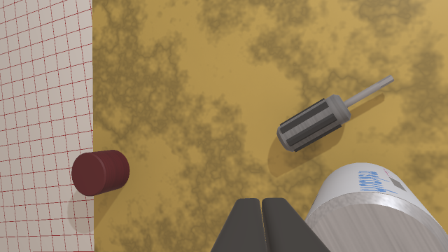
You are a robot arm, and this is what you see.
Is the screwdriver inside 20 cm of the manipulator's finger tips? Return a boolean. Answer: True
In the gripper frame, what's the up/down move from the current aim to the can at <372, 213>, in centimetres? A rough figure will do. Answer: 4 down
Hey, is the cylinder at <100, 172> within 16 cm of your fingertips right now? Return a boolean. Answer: False
